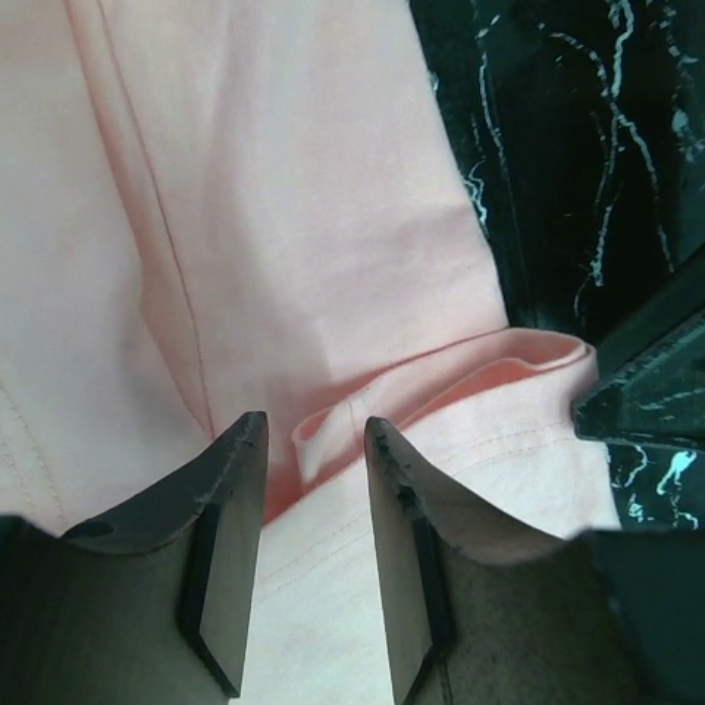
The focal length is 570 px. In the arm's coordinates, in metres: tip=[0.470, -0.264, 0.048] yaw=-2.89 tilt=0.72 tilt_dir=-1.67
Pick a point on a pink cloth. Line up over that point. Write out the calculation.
Pink cloth: pixel (147, 221)
Going straight down, the gripper lands at: (297, 410)
Gap right in the image ≈ -0.039 m
Gap up in the image ≈ 0.052 m
Image right, in the arm's axes = (cos(yaw), sin(yaw)) = (cos(-2.89), sin(-2.89)) = (-0.969, -0.249)
Image up, in the arm's axes = (-sin(yaw), cos(yaw)) = (0.249, -0.969)
Move = gap right * image right + gap up * image up = -0.039 * (-0.969, -0.249) + 0.052 * (0.249, -0.969) = (0.051, -0.041) m
New position = tip + move = (0.470, -0.264) + (0.051, -0.041) = (0.521, -0.305) m
Length of the move = sqrt(0.051^2 + (-0.041)^2) = 0.065 m
Lined up before the move (within 0.02 m)? 0.065 >= 0.02, so no
